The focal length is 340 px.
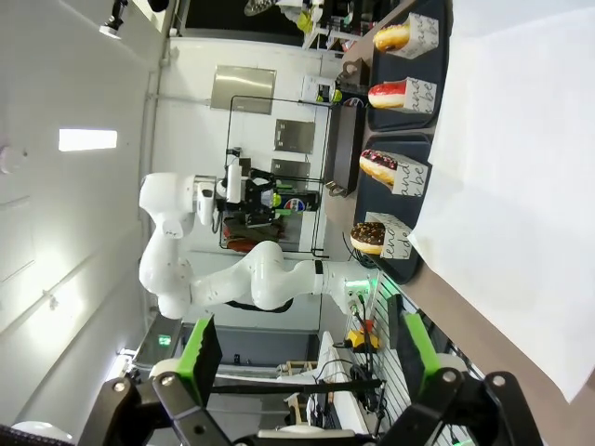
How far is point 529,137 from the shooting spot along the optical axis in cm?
27.3

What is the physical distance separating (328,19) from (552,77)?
2583 mm

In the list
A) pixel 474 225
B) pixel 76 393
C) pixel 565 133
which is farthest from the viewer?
pixel 76 393

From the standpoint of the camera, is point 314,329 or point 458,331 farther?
point 314,329

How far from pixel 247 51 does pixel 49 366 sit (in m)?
3.982

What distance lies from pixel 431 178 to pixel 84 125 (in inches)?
120.42

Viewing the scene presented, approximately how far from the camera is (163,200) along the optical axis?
700mm

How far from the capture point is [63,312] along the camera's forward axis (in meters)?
2.341

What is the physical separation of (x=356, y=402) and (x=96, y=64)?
10.774 feet

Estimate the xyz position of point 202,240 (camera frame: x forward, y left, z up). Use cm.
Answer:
(441.8, 129.5, -14.3)

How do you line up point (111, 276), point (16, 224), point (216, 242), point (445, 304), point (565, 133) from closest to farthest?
point (565, 133), point (445, 304), point (16, 224), point (111, 276), point (216, 242)

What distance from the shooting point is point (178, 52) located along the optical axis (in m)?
3.702

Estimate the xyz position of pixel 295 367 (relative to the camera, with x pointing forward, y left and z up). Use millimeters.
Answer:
(2843, 27, -1235)

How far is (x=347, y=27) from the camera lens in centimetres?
237.9

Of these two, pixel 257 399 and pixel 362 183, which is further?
pixel 257 399

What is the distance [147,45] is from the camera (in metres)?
3.365

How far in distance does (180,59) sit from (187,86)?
383mm

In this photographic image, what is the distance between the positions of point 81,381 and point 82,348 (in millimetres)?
335

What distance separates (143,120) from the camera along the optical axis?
3725 millimetres

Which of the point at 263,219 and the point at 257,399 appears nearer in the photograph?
the point at 263,219

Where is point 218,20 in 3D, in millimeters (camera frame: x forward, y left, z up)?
(3587, 997, 2628)

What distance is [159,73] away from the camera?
12.338 ft

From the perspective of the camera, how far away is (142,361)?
3.911 metres
